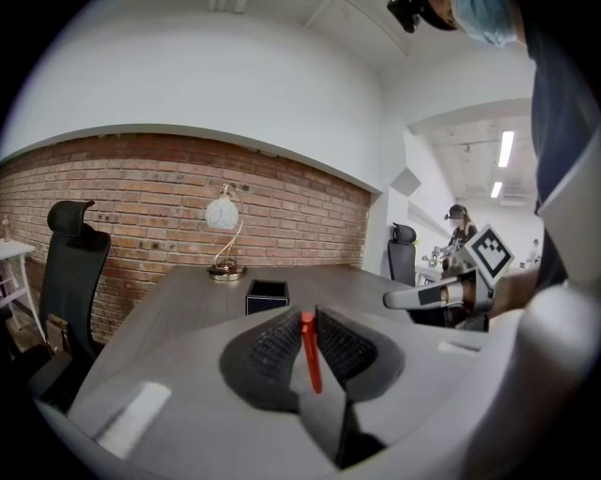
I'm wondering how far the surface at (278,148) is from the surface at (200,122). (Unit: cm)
41 cm
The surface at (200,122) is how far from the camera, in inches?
18 in
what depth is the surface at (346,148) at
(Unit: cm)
86 cm
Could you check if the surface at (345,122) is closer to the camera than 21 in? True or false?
false
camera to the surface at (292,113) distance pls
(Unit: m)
0.65 m
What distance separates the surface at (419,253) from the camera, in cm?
210 cm
